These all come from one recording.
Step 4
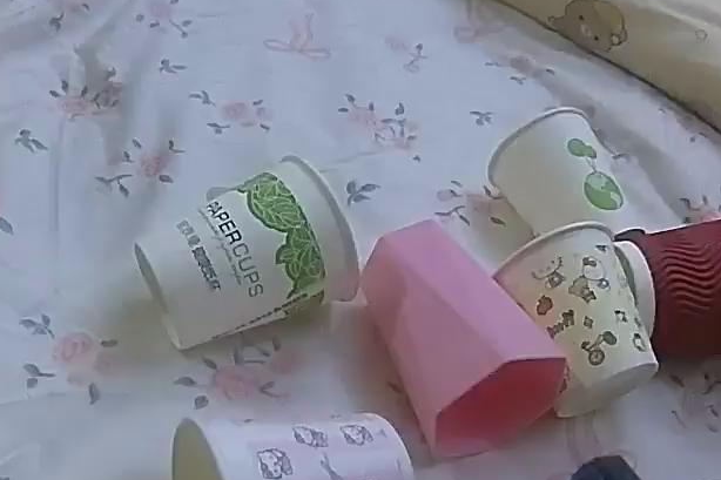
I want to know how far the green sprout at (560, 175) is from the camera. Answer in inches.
14.4 inches or so.
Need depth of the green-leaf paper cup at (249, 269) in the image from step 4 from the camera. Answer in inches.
Around 11.7 inches.
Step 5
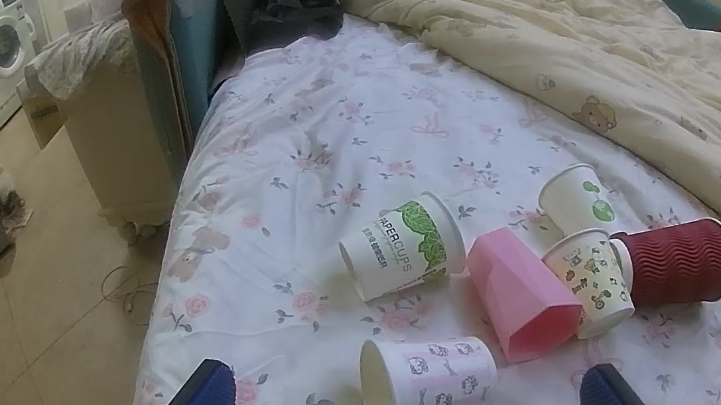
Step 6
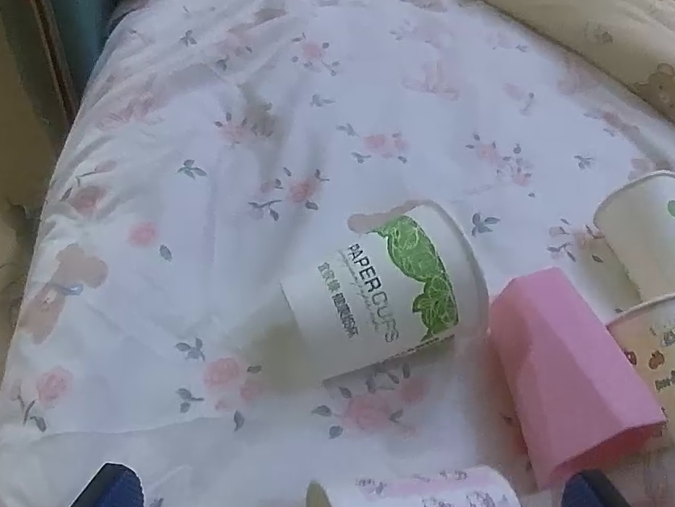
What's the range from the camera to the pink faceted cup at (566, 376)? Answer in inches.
The pink faceted cup at (566, 376) sits about 7.9 inches away.
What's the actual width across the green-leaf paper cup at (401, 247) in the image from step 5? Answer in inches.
Somewhere near 2.4 inches.
